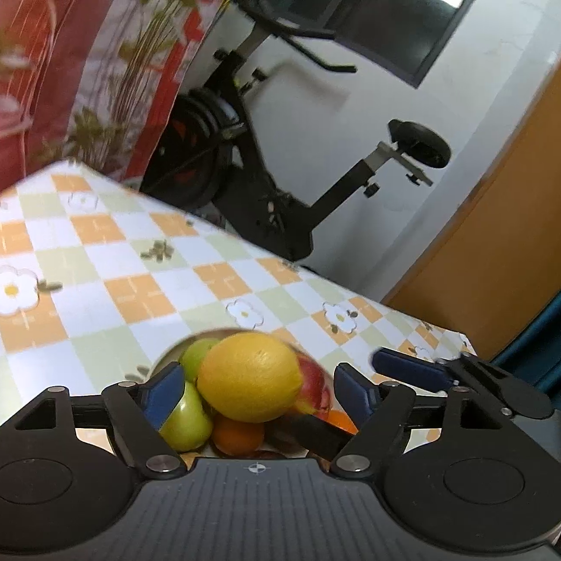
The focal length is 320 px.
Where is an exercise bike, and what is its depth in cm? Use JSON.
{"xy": [193, 170], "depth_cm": 107.8}
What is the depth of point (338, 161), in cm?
114.8
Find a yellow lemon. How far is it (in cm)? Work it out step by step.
Position in the image: (250, 378)
Edges: (204, 357), (296, 397)
Size in pixels = √((296 - 204)² + (397 - 357)²) = 100 px
Actual size ≈ 5.9 cm
Depth = focal length · actual size / size in pixels = 320 · 5.9 / 100 = 18.9 cm
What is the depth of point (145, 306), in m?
0.28
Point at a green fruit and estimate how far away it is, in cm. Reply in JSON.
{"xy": [186, 429], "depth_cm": 17.7}
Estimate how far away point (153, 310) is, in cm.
28.7
